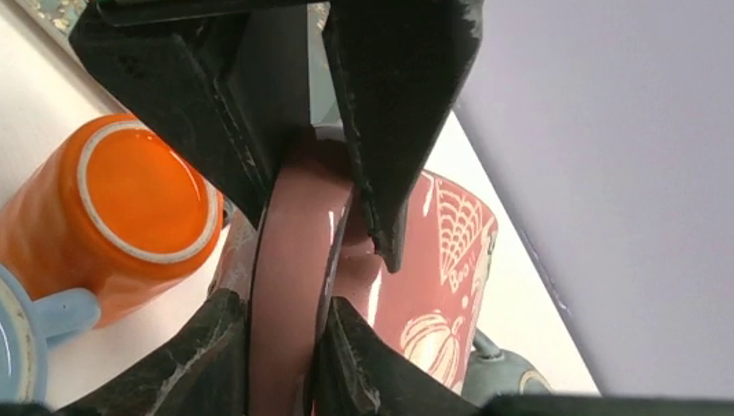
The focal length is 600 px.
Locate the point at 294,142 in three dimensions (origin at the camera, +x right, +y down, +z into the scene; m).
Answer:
(-0.016, -0.014, 0.127)

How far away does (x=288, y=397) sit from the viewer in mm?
118

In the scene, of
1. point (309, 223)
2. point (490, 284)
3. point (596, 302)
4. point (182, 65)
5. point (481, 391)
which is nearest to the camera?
point (182, 65)

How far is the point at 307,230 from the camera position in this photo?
0.119 meters

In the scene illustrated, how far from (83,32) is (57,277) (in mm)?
183

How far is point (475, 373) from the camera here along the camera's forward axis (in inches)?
16.37

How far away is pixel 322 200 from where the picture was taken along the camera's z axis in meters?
0.121

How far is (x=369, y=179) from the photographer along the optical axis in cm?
11.8

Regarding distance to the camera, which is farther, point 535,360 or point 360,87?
point 535,360

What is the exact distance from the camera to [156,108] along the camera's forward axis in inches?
4.14

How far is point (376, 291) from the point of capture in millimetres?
151

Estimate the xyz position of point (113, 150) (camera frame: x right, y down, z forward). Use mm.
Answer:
(-111, -25, 249)

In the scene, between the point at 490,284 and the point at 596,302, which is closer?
the point at 490,284

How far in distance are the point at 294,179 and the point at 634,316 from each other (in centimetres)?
63.3

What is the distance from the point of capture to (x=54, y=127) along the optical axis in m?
0.321

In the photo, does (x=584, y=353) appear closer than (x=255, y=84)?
No

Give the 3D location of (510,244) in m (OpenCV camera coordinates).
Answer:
(0.154, 0.040, 0.673)

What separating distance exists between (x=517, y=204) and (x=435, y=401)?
2.119 feet

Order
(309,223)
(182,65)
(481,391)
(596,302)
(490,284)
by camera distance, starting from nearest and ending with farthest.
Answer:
(182,65) → (309,223) → (481,391) → (490,284) → (596,302)

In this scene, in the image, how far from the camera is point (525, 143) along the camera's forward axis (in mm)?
682

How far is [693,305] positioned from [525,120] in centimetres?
25.0

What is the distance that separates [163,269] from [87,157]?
0.186ft

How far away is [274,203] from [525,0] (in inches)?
23.30
